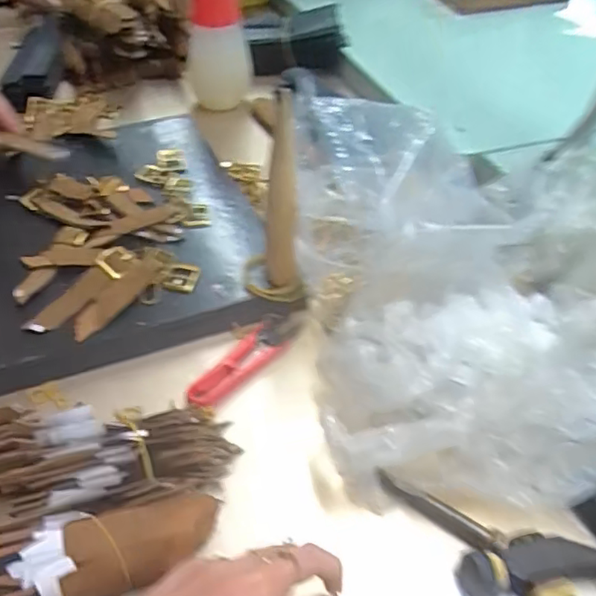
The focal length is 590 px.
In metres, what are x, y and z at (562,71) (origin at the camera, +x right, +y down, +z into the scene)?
(0.361, -0.307, 0.904)

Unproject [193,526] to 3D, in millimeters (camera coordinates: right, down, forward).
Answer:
(-61, 133, 328)

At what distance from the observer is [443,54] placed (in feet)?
2.876

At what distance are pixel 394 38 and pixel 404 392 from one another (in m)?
0.631

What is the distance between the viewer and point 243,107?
70.9 cm

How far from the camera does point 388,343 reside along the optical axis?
410mm

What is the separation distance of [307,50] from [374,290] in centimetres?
44.2

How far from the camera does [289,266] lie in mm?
465

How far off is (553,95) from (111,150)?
0.640 meters

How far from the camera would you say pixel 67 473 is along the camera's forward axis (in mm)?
340

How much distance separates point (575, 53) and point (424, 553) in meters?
0.784

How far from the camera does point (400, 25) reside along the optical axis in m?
0.843

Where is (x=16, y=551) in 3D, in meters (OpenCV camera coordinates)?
(-0.154, 0.139, 0.299)

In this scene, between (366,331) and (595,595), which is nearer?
(595,595)

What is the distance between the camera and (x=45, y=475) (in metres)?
0.337

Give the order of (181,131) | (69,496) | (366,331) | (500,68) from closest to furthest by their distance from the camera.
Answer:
(69,496) < (366,331) < (181,131) < (500,68)

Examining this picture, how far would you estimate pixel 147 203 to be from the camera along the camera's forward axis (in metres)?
0.543

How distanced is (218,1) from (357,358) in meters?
0.470

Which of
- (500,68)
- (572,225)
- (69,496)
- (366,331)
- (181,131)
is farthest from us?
(500,68)

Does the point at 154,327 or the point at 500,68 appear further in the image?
the point at 500,68

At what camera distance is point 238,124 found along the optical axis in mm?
708

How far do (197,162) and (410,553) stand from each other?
1.354ft
